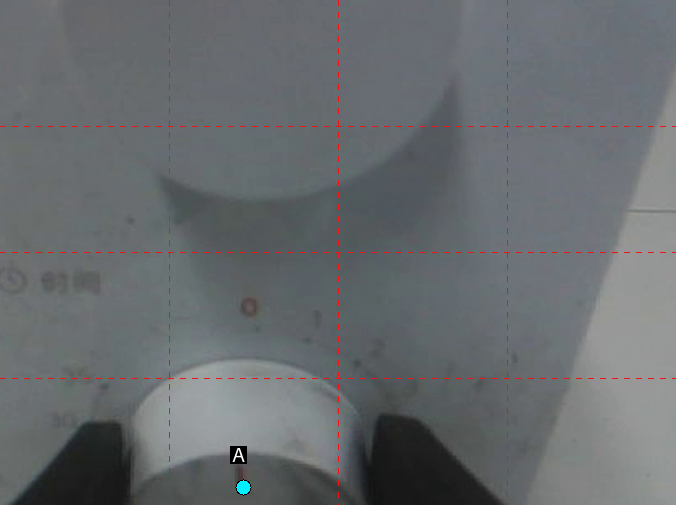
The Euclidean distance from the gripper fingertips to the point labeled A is 0.012 m.
